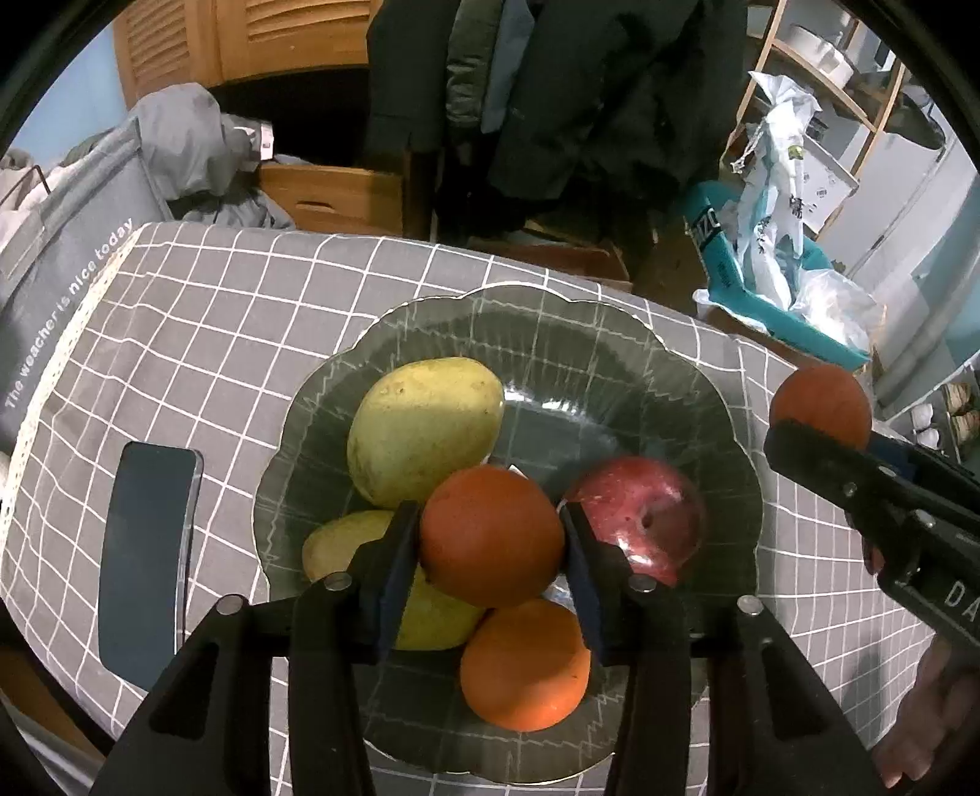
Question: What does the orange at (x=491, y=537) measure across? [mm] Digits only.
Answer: 41

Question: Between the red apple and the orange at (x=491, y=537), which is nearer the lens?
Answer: orange

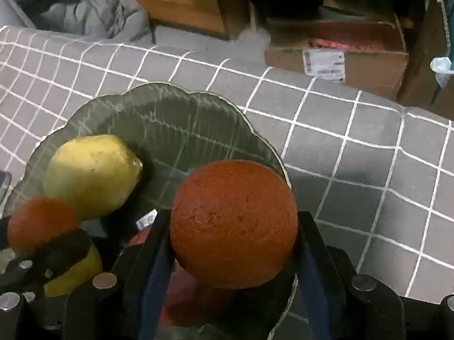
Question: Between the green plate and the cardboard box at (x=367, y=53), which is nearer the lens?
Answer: green plate

